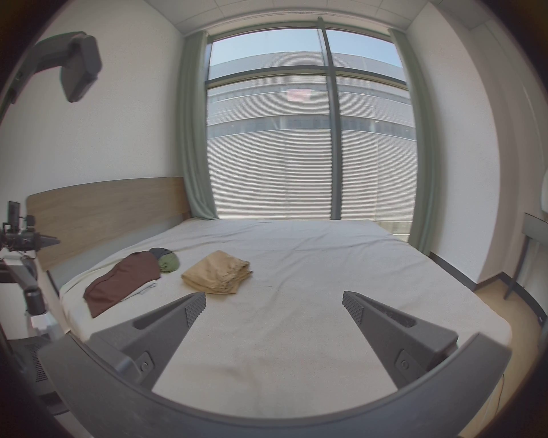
From where the picture was taken, point (160, 199) is about 45.7 inches away.
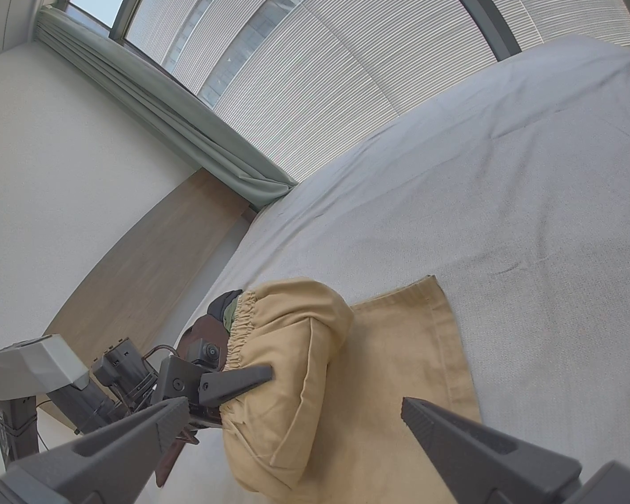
From where the picture was taken, point (228, 304) is about 22.8 inches away.
